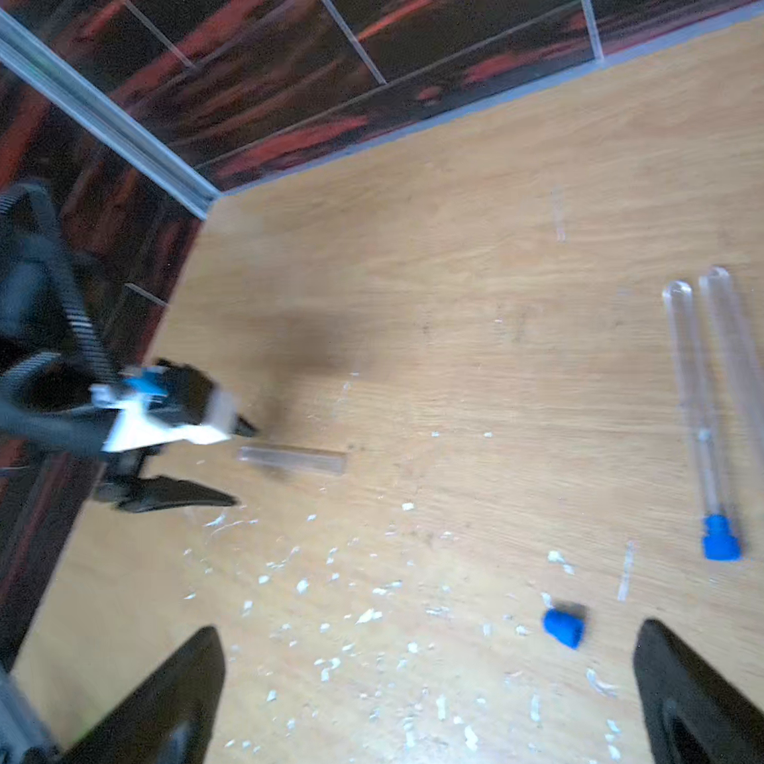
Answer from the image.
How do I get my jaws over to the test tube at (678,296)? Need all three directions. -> About 16.7 cm right, 1.1 cm up and 22.5 cm forward.
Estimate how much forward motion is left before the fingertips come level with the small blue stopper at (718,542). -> About 11.2 cm, forward only.
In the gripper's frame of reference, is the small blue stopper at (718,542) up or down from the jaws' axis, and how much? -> The TCP, moving up or down in the gripper frame to center on the small blue stopper at (718,542), needs to go 7.9 cm down.
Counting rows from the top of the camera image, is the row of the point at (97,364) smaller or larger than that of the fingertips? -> The row number is smaller for the point at (97,364).
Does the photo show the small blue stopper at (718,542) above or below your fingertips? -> The small blue stopper at (718,542) appears above the fingertips in the photo.
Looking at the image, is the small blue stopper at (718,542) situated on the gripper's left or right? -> Looks like right.
